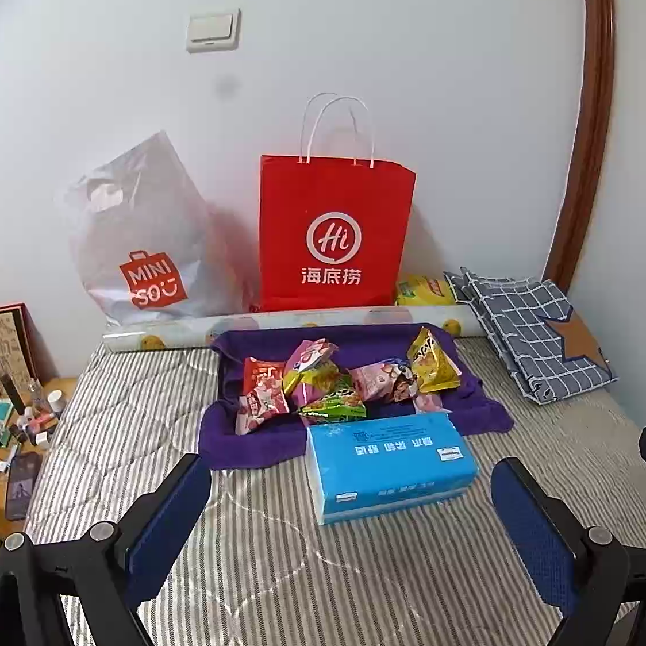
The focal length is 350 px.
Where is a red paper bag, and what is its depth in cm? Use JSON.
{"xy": [333, 218], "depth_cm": 50.2}
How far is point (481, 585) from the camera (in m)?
0.27
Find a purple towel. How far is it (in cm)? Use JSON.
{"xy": [279, 439], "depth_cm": 35.4}
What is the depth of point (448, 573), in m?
0.28
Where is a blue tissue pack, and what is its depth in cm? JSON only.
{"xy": [368, 467], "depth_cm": 30.9}
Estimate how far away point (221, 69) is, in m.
0.41
